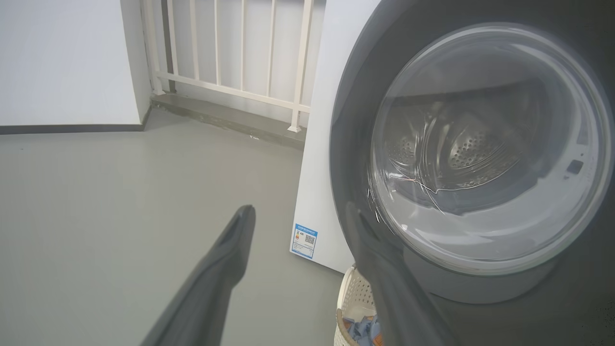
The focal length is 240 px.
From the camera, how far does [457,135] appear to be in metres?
0.444

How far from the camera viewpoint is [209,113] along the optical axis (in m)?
1.412

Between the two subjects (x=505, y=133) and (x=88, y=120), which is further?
(x=88, y=120)

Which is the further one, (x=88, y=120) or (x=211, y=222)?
(x=88, y=120)

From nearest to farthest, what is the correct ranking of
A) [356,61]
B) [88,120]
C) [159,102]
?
[356,61] → [88,120] → [159,102]

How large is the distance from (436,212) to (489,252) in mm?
129

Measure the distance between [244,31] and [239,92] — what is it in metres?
0.312

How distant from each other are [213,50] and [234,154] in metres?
0.600

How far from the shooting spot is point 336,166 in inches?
19.11

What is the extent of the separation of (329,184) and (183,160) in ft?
2.675

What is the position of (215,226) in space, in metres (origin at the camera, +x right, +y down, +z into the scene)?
(-0.292, 0.189, 0.765)

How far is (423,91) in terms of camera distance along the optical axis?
42.3cm

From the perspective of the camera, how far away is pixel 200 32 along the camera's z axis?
1256mm

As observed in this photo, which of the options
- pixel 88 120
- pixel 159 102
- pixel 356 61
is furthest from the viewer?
pixel 159 102

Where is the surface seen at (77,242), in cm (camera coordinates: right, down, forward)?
(-63.7, 21.0, 63.5)

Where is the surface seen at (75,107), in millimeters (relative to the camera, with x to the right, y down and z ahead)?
(-1134, -295, 1120)

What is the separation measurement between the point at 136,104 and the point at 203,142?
382 millimetres

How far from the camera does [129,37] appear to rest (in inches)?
42.71

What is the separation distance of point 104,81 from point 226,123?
1.974 feet

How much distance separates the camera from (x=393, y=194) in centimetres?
51.4

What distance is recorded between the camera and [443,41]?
0.357 m

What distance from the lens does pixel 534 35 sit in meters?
0.312

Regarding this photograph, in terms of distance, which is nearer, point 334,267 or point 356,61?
point 356,61
